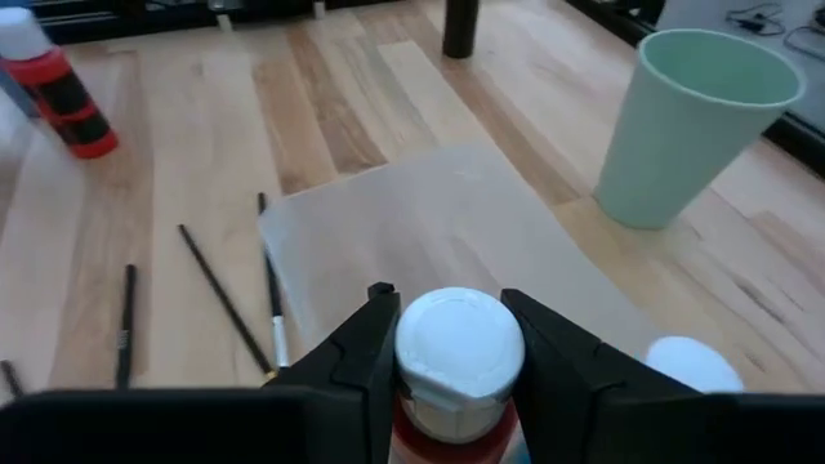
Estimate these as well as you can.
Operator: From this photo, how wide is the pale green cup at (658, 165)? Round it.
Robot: 7cm
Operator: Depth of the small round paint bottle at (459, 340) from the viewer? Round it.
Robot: 8cm
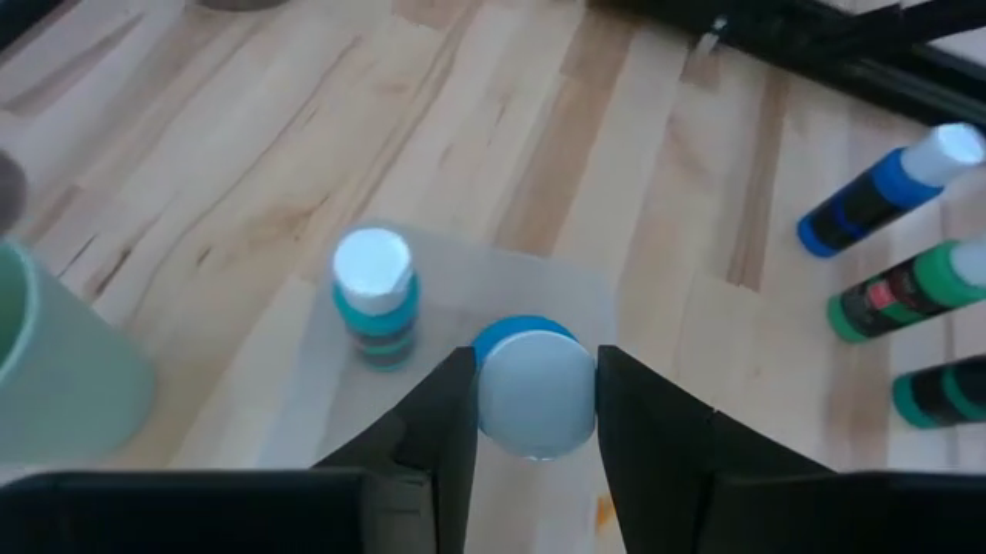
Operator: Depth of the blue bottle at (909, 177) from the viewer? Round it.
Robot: 27cm
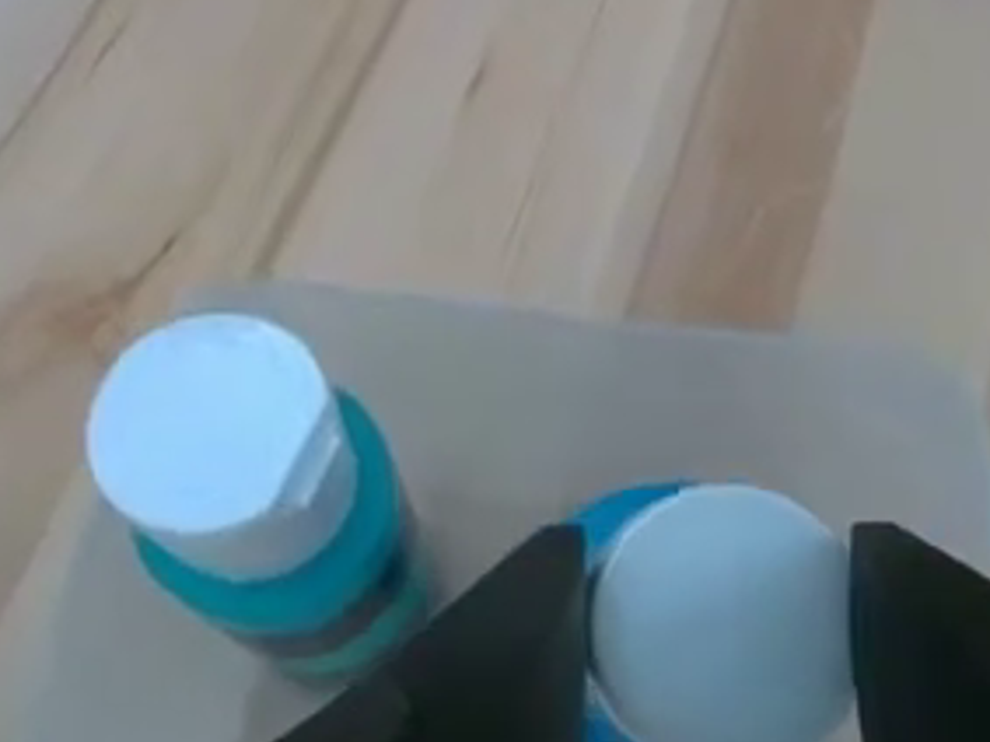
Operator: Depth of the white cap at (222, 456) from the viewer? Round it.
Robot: 12cm
